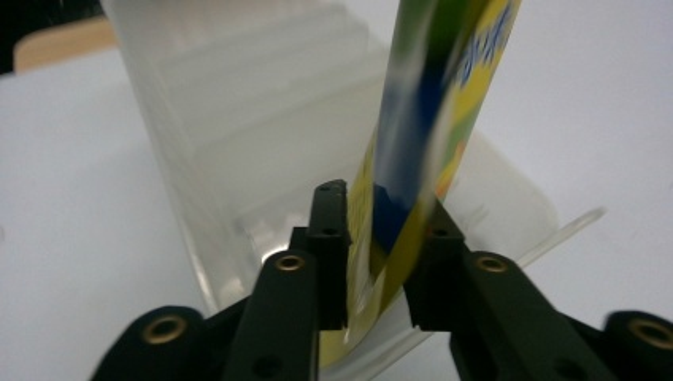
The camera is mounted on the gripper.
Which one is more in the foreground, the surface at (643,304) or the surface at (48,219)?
The surface at (643,304)
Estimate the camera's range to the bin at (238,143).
0.238 meters
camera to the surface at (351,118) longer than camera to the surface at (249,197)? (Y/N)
Y
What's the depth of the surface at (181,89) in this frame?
0.246 meters
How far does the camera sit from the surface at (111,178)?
0.234 meters
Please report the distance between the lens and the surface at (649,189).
0.223 meters
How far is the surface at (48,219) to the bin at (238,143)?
0.127 meters
